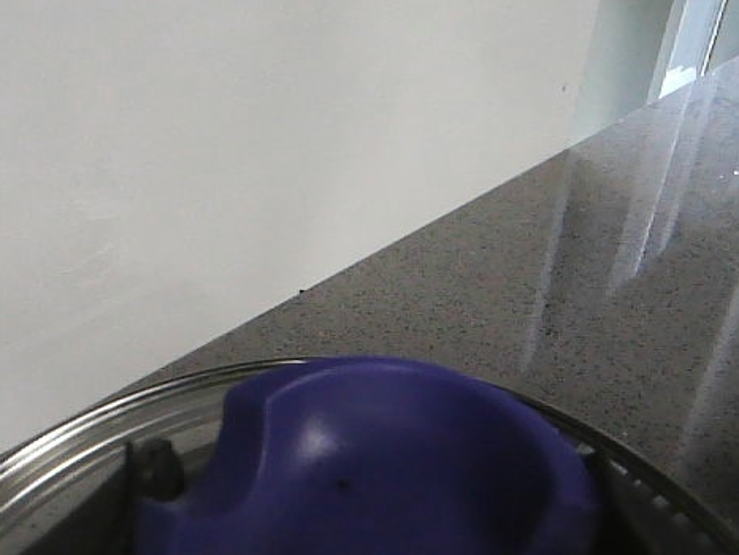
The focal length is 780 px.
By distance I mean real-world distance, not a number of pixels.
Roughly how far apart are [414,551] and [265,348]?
34.8 centimetres

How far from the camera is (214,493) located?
10.5cm

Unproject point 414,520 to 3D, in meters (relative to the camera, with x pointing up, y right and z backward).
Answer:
(-0.033, 0.006, -0.107)

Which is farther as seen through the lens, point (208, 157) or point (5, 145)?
point (208, 157)

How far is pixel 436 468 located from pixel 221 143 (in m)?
0.31

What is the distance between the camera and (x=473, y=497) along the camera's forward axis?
4.31 inches

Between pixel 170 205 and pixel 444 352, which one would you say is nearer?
pixel 170 205

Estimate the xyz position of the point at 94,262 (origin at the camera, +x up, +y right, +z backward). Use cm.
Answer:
(0.7, -12.9, -36.8)

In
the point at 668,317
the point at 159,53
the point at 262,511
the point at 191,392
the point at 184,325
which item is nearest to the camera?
the point at 262,511

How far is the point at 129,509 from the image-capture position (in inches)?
4.03

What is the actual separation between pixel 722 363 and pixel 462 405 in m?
0.41

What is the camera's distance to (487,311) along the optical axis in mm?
498

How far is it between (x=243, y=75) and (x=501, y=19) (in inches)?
9.42

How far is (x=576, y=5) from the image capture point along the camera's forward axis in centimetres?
63.1

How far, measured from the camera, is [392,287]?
0.51m

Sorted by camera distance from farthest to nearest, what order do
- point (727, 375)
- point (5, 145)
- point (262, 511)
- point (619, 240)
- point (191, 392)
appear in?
point (619, 240) > point (727, 375) > point (5, 145) > point (191, 392) > point (262, 511)

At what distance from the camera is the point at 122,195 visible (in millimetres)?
365

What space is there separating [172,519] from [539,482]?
1.89 inches

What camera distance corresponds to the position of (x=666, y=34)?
60.15 inches

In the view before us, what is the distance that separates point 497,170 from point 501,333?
20.5 cm

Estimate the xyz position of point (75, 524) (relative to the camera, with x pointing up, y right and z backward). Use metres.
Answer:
(-0.028, -0.033, -0.090)

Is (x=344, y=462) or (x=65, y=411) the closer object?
(x=344, y=462)

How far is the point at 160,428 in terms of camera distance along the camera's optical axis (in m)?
0.18
